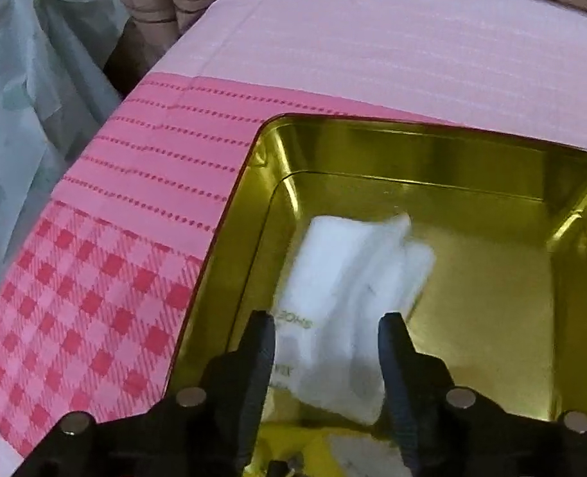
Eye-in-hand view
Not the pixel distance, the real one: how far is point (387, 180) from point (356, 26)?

~16.2 centimetres

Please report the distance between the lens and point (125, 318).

Somewhere near 20.2 centimetres.

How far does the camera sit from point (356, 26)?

It's 28.5 centimetres away.

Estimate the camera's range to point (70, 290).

Roughly 21.6 centimetres.

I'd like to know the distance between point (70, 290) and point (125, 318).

Estimated: 4.9 centimetres.

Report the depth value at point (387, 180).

Roughly 20.5 centimetres from the viewpoint.

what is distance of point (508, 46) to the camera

It's roughly 24.7 centimetres from the lens.

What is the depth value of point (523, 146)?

About 15.4 centimetres from the camera.

